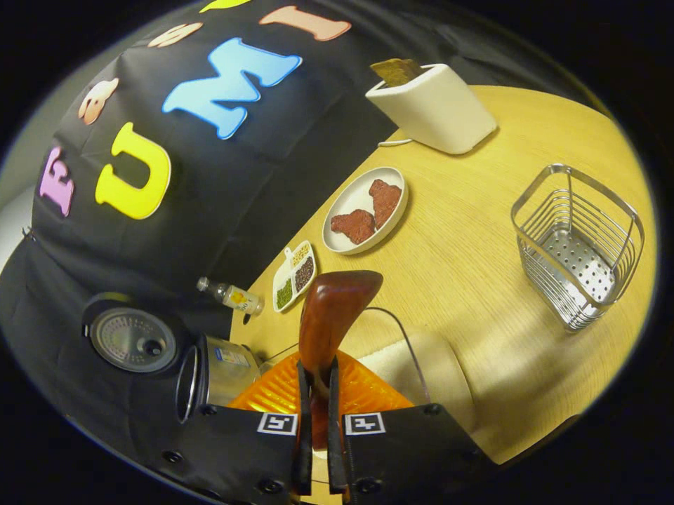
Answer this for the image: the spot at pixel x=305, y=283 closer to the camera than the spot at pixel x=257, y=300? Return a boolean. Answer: True
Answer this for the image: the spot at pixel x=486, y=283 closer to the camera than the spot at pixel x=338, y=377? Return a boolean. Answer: False
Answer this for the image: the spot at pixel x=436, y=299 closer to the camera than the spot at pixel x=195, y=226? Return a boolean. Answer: True
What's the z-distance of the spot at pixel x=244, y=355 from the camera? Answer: Around 33.0 cm.
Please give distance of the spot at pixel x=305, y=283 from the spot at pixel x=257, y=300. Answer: Around 22.3 cm.
